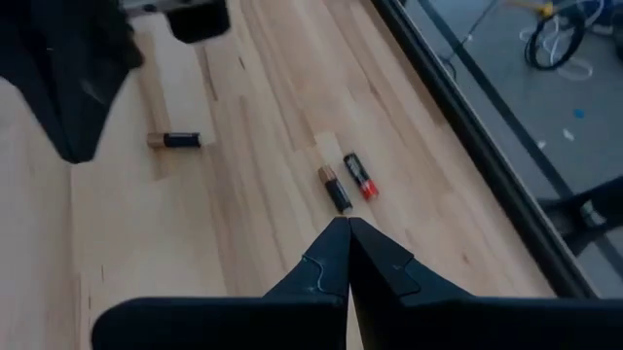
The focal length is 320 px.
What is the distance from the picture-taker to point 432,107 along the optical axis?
0.37m

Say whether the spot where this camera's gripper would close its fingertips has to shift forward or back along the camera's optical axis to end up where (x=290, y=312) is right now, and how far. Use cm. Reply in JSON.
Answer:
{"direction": "back", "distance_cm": 7.4}

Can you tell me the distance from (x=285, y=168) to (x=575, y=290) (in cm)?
27.6

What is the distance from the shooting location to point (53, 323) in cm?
23.5

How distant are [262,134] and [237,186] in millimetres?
62

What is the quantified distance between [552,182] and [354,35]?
133.8 centimetres

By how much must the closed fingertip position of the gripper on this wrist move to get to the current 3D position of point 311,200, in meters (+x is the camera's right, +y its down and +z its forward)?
(-0.013, 0.004, 0.190)

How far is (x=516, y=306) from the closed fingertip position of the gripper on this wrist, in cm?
7.5

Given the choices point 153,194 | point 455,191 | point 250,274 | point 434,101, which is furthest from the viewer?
point 434,101

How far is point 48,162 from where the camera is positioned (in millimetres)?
290

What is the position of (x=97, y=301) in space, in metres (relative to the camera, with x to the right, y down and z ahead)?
(-0.168, 0.097, 0.244)

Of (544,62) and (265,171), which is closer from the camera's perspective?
(265,171)

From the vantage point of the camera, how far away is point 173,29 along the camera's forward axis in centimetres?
20.1

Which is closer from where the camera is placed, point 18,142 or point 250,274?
point 250,274

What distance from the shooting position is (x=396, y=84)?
37.7 cm

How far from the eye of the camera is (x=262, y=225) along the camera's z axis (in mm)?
284

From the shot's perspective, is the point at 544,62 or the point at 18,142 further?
the point at 544,62

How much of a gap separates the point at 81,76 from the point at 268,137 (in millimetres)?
187

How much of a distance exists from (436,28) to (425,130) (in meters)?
1.64

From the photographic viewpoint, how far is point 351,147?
1.084ft

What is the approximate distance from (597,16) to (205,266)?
2.46 m

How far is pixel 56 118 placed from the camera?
14.6cm

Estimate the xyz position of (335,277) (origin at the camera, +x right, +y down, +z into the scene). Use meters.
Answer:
(0.004, 0.021, 0.065)

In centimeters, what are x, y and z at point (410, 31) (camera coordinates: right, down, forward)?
(12.1, -18.2, 39.5)

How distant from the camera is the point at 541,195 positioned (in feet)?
4.23

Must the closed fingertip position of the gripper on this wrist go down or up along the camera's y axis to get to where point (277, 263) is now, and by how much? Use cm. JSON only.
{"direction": "down", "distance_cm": 5.6}

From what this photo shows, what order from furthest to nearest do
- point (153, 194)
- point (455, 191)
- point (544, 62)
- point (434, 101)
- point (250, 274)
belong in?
point (544, 62) > point (434, 101) > point (455, 191) > point (153, 194) > point (250, 274)
